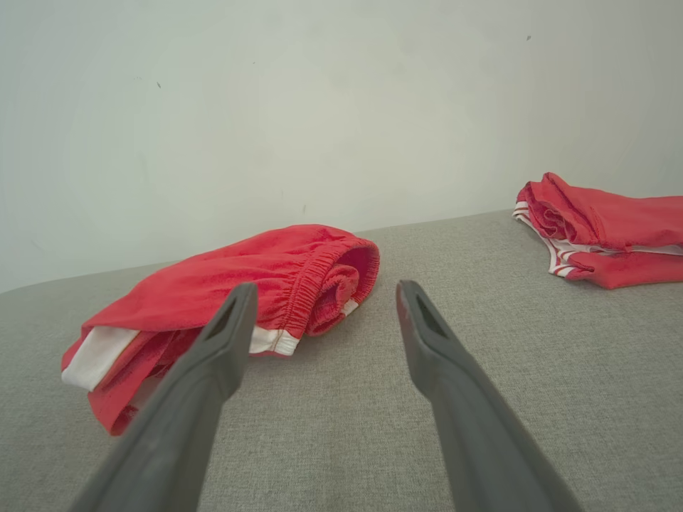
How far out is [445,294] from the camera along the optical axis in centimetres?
29.8

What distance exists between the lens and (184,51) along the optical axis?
0.554 metres

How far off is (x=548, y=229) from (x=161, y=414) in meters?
0.371

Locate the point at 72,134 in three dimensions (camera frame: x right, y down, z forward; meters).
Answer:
(-0.478, -0.216, 0.620)

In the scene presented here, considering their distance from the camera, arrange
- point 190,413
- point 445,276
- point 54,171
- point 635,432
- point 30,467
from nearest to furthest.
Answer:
point 190,413 → point 635,432 → point 30,467 → point 445,276 → point 54,171

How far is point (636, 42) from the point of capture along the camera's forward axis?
507 millimetres

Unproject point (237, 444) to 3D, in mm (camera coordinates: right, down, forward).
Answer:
(-64, 116, 205)

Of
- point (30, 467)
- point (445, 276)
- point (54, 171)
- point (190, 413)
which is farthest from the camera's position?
point (54, 171)

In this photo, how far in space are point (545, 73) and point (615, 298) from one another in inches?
16.45

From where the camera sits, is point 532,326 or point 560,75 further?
point 560,75

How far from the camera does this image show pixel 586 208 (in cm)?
32.7

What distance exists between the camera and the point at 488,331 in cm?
25.1

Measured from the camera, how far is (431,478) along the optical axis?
0.172 meters

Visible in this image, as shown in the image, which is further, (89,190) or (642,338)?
(89,190)

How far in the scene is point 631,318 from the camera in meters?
0.241

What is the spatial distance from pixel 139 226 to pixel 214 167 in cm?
20.5

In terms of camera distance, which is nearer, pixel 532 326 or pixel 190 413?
pixel 190 413

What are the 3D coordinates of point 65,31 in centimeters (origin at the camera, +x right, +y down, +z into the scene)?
(-43.7, -35.7, 55.6)

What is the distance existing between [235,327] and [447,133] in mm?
566

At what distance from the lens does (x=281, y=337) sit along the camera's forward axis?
0.732 ft

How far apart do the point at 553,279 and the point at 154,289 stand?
30.8 centimetres

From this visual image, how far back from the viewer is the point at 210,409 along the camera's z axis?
0.237ft

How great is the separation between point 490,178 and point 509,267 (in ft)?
1.059
